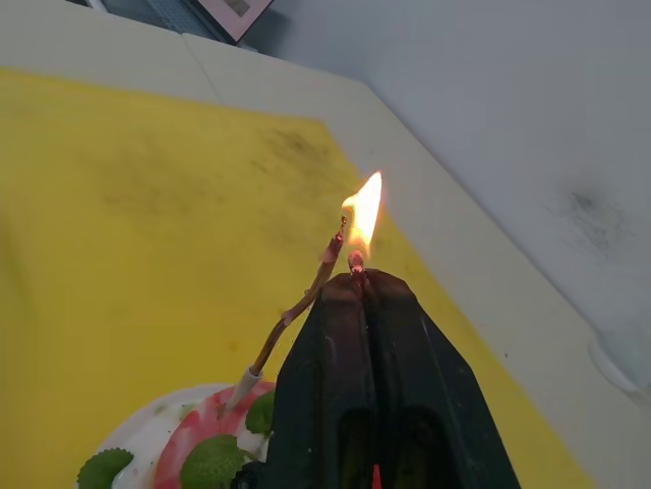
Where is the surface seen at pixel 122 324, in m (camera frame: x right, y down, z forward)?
(-0.104, 0.042, 0.203)

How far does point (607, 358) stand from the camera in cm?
46.9

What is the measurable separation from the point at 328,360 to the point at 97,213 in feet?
0.759

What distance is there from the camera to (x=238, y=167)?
360 mm

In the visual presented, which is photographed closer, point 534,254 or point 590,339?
point 590,339

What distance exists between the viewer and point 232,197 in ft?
1.066

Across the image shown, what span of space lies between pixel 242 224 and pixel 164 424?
0.570 feet

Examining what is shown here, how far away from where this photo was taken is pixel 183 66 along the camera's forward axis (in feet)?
1.520

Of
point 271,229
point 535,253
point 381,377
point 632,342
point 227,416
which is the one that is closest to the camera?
point 381,377

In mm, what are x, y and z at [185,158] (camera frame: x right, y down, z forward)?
(-117, -70, 330)

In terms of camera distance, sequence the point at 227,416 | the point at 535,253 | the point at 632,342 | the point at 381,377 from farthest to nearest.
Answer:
the point at 535,253, the point at 632,342, the point at 227,416, the point at 381,377

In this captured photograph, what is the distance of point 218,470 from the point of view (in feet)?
0.388

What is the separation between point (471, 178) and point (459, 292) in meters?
0.322

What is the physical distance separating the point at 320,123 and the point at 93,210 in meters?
0.351

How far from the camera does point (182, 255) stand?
25.5 centimetres

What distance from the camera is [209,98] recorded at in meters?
0.438

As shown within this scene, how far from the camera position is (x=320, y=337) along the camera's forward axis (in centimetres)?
6.9

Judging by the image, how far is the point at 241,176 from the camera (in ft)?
1.156

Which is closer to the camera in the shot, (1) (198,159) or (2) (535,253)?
(1) (198,159)

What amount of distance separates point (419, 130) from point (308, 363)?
2.424ft

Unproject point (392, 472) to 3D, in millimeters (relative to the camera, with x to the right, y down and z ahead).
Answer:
(11, 37, 63)

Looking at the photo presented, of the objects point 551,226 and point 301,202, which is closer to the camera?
point 301,202

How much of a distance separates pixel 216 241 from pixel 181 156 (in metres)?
0.097
